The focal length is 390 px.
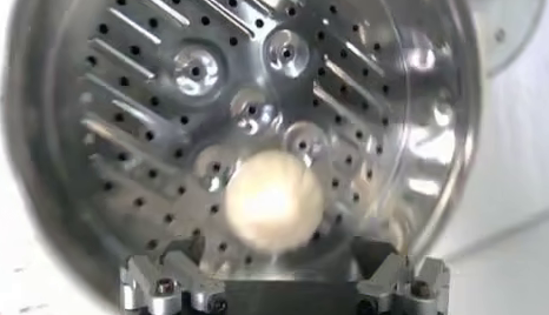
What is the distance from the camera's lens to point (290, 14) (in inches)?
11.44

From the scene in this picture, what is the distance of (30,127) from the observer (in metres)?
0.20

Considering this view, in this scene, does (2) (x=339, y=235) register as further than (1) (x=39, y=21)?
Yes

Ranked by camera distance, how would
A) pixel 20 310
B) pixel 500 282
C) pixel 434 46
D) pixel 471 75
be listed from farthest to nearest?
pixel 500 282, pixel 20 310, pixel 434 46, pixel 471 75

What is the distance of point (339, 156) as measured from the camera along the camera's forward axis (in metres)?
0.32

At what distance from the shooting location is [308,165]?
0.31 metres

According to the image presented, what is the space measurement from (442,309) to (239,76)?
199 millimetres

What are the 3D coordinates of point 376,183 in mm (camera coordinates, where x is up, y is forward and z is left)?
(-23, 335, -87)

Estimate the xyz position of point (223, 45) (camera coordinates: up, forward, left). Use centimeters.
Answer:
(8.1, 27.7, 3.7)

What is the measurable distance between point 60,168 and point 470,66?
285 mm

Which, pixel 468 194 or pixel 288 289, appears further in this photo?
pixel 468 194

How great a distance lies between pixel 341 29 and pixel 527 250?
43.9cm

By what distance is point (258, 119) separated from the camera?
11.58 inches

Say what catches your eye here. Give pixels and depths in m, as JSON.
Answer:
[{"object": "steamer", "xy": [116, 76], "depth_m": 0.259}]

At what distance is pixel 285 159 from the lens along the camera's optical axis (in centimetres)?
27.9

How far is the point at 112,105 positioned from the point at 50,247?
10.5cm

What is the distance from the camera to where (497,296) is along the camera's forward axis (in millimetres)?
471

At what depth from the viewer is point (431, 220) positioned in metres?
0.28
